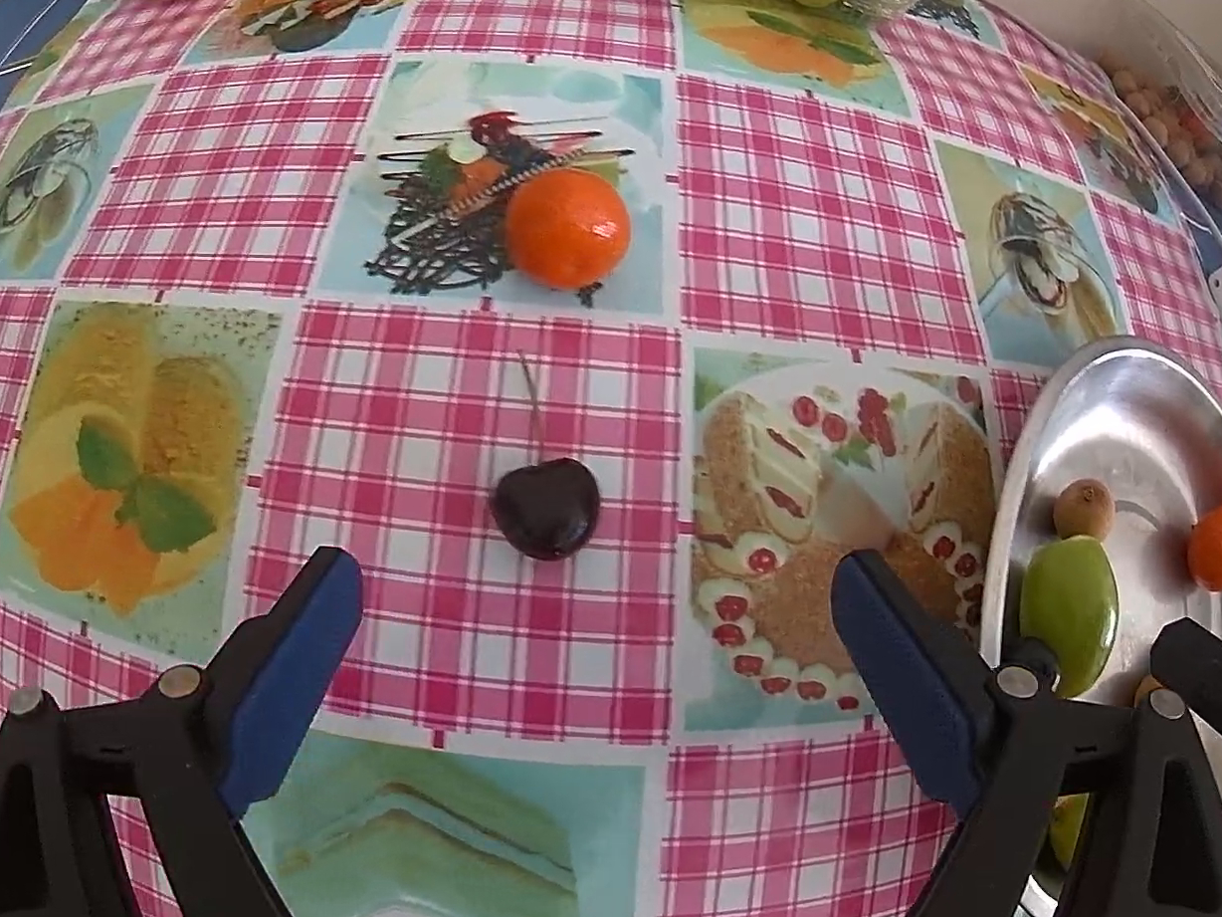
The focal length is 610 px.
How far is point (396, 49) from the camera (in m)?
0.23
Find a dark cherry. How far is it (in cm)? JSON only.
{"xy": [547, 509], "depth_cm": 14.8}
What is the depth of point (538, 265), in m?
0.18
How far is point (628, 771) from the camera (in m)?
0.14
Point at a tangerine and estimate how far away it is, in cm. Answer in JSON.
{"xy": [569, 230], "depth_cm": 16.9}
